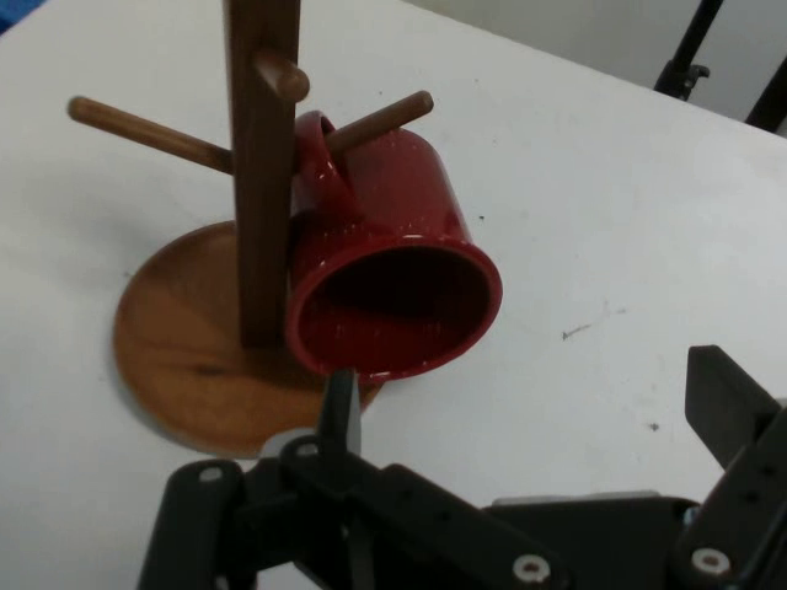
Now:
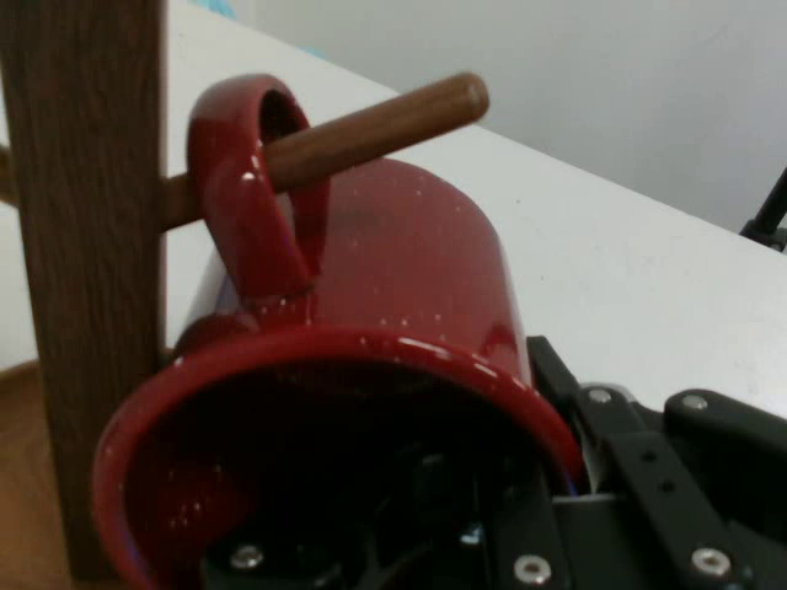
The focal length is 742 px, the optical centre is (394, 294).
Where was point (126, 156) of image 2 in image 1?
[281, 153]
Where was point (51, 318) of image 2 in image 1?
[245, 221]
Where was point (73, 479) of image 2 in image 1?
[249, 295]
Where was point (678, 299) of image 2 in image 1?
[592, 146]
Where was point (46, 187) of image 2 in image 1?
[248, 168]
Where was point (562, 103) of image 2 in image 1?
out of view
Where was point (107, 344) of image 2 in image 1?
[269, 230]
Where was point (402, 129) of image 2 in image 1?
[395, 122]
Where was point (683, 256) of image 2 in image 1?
[599, 111]
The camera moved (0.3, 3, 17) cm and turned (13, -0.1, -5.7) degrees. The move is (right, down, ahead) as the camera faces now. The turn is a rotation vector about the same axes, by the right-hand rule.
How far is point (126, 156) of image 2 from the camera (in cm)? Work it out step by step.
Match in image 1: (281, 153)
Lens distortion: small
With the camera's turn undone = (281, 153) rotated by (-13, 0.1, 5.7) degrees = (290, 313)
Shift in x = 290 − 126 = 164 px
Pixels from centre = 290 − 394 = -104 px
Depth = (focal length × move right − pixels from centre × move ahead) ÷ shift = (742 × 0.3 − (-104) × 17) ÷ 164 = (222.6 − (-1768)) ÷ 164 = 1990.6 ÷ 164 = 12.1 cm
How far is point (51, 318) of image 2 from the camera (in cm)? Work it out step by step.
Match in image 1: (245, 221)
Lens distortion: small
With the camera's turn undone = (245, 221) rotated by (-13, 0.1, 5.7) degrees = (246, 375)
Shift in x = 246 − 51 = 195 px
Pixels from centre = 246 − 394 = -148 px
Depth = (focal length × move right − pixels from centre × move ahead) ÷ shift = (742 × 0.3 − (-148) × 17) ÷ 195 = (222.6 − (-2516)) ÷ 195 = 2738.6 ÷ 195 = 14.0 cm
